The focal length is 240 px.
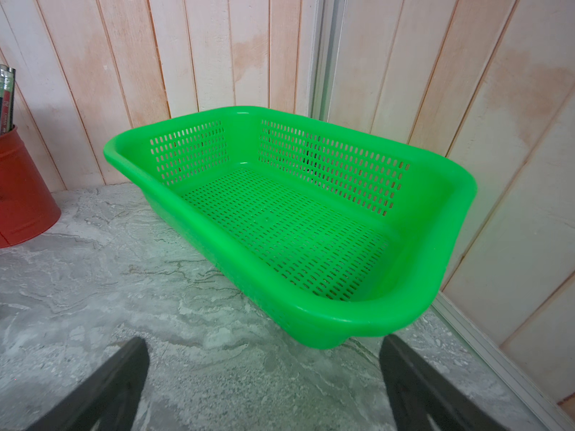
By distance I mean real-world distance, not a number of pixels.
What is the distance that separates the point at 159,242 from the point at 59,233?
0.14 meters

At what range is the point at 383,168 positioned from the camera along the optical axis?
0.33 m

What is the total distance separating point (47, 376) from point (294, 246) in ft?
0.81

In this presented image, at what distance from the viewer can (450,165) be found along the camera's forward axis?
0.888 ft

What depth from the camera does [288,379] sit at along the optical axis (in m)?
0.19

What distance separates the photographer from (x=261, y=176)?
17.44 inches

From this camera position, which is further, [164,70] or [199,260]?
[164,70]

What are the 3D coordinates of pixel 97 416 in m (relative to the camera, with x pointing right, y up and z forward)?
(-0.053, -0.053, 0.063)

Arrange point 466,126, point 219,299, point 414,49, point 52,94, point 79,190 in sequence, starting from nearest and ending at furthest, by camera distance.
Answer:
point 219,299 → point 466,126 → point 414,49 → point 52,94 → point 79,190

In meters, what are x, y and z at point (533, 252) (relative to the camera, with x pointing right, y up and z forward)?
(0.220, -0.031, 0.239)

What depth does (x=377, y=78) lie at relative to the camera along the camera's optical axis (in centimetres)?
35.7

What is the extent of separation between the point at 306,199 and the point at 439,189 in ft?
0.59

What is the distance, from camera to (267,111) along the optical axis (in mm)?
424

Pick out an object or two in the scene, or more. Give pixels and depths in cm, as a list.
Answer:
- bright green perforated plastic basket (307,310): 12.6 cm

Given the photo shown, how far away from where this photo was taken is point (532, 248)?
23.9 centimetres

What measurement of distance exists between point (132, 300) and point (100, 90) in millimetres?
329

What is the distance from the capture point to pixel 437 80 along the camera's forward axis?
0.938 feet

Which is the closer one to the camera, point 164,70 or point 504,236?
point 504,236
